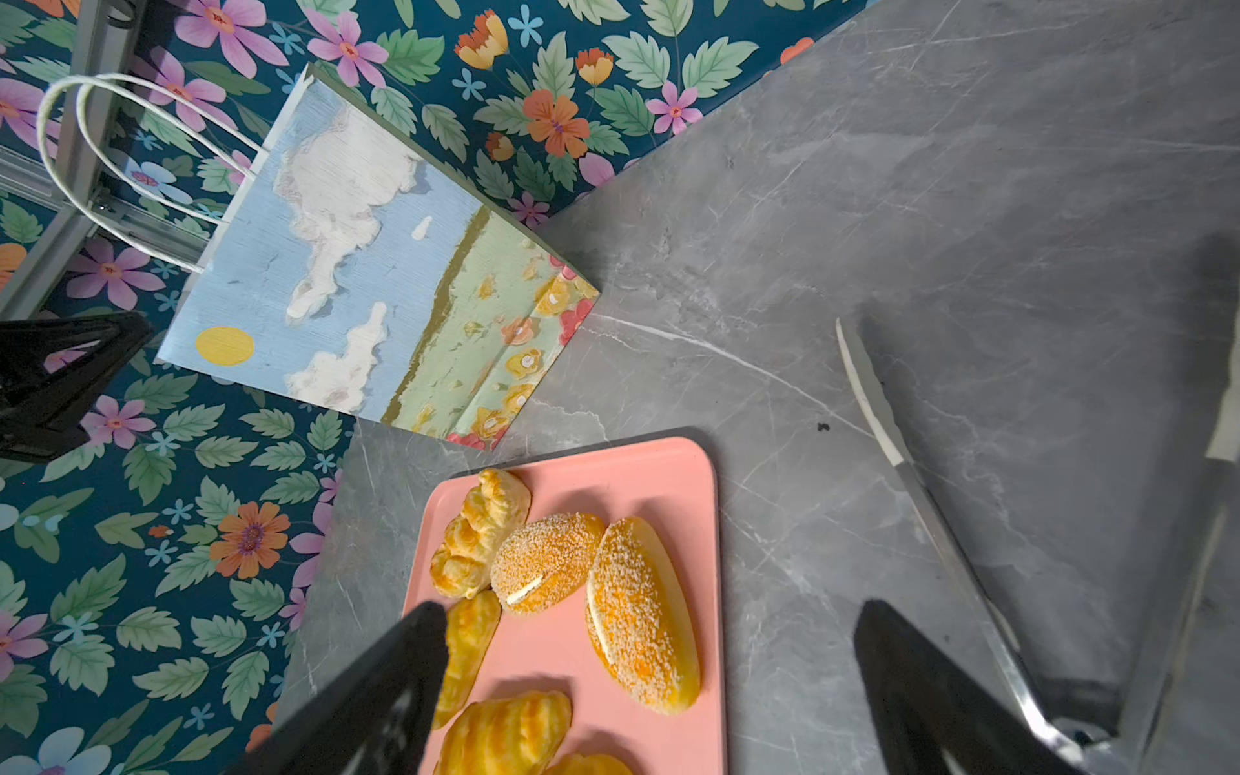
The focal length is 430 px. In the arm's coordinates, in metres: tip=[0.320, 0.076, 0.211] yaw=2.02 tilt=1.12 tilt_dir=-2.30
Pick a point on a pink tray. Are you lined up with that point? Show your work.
Pink tray: at (651, 480)
Spot straight below the gripper: (872, 628)
Gap right in the picture ≈ -0.137 m
Gap up in the picture ≈ 0.098 m
Picture right, in the arm's axes = (cos(yaw), sin(yaw)) = (cos(2.02), sin(2.02)) = (-0.434, 0.901)
Picture up, in the arm's axes = (-sin(yaw), cos(yaw)) = (-0.901, -0.434)
Move = gap right × picture right + gap up × picture up = -0.137 × (-0.434, 0.901) + 0.098 × (-0.901, -0.434) = (-0.029, -0.166) m
New position = tip + move = (0.320, 0.076) + (-0.029, -0.166) = (0.291, -0.090) m
Length of the move = √((-0.029)² + (-0.166)²) = 0.169 m
Lined up (within 0.02 m)? 0.169 ≥ 0.02, so no
